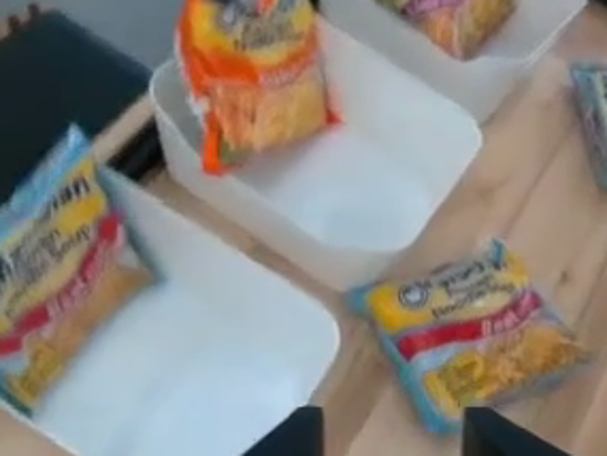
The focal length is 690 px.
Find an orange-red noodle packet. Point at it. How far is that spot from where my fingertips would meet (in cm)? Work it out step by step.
Where the fingertips would meet: at (393, 440), depth ≈ 11.0 cm
Orange-red noodle packet: at (250, 58), depth ≈ 45.1 cm
Ahead = object depth - fingertip depth = 45.1 - 11.0 = 34.1 cm
Right of the fingertips ≈ -6.2 cm
Down from the fingertips ≈ -19.0 cm
Total distance = √(ahead² + right² + down²) = √(34.1² + (-6.2)² + (-19.0)²) = 39.5 cm
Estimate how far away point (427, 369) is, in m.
0.443
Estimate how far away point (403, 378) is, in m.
0.458
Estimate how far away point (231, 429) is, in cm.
43.0
